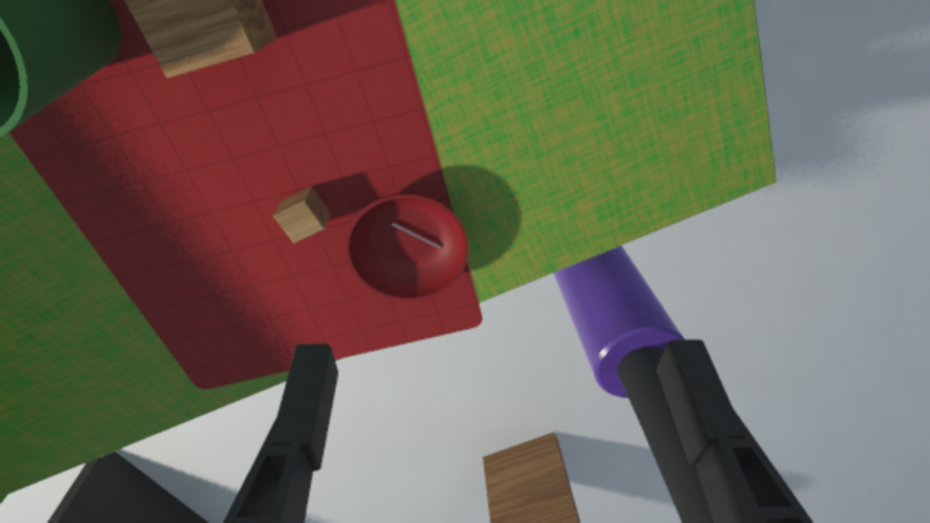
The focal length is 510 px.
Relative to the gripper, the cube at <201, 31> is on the left.
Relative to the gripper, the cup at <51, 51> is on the left.
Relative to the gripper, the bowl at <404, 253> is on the left.
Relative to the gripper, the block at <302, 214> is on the left.
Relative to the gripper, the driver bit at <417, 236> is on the left.
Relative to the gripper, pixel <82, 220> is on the left.
